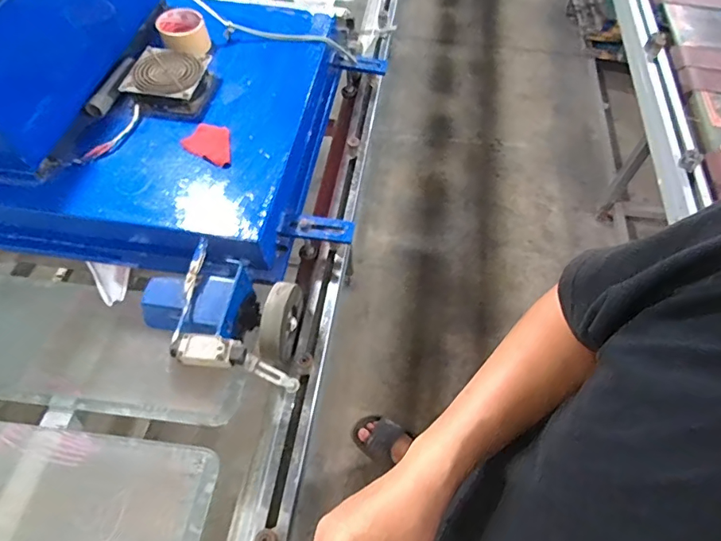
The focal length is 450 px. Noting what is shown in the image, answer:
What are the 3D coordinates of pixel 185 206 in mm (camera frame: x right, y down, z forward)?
(-262, -97, 705)

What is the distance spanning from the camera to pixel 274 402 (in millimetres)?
704

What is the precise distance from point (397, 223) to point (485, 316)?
560 mm

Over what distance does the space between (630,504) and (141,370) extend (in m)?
0.699

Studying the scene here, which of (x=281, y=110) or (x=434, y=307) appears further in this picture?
(x=434, y=307)

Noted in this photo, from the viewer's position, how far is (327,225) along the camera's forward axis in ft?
2.484

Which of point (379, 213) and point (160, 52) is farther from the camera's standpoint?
point (379, 213)

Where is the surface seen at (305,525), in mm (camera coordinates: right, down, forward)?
(-158, 751, 1346)

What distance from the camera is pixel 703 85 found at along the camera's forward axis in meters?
1.099

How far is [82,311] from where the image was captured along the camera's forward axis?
30.93 inches

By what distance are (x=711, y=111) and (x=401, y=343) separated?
3.706 ft

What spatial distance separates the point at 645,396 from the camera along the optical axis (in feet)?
0.713

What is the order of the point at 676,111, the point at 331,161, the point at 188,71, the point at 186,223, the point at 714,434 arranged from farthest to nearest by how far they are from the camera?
the point at 676,111 → the point at 331,161 → the point at 188,71 → the point at 186,223 → the point at 714,434

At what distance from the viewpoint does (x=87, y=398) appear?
710 millimetres

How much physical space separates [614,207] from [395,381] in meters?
1.151

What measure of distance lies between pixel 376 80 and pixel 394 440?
3.337ft

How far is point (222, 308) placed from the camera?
662 millimetres

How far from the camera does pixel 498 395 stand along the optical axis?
0.367m

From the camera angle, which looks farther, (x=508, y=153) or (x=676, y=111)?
(x=508, y=153)

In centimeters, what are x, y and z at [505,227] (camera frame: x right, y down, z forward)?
(63.4, -18.9, 192.6)

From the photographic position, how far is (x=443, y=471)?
338 millimetres

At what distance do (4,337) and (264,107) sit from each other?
0.572m

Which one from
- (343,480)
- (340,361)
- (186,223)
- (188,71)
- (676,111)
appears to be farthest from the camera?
(340,361)
